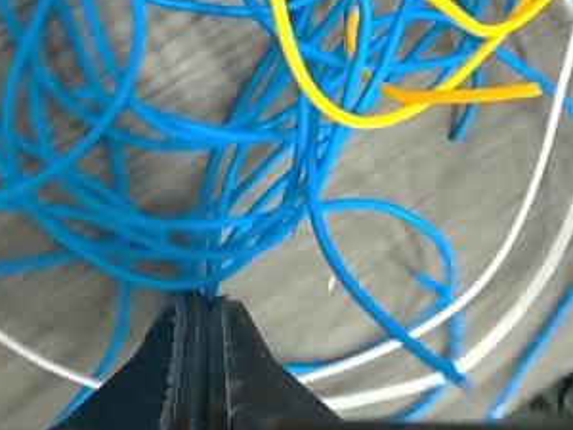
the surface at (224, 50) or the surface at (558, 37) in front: the surface at (224, 50)
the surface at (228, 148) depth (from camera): 15.0 centimetres
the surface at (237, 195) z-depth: 15.3 centimetres
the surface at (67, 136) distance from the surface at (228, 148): 3.2 centimetres
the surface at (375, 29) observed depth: 15.4 centimetres
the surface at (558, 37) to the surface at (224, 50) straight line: 7.8 centimetres
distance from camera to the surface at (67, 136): 14.1 centimetres
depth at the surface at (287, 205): 14.8 centimetres
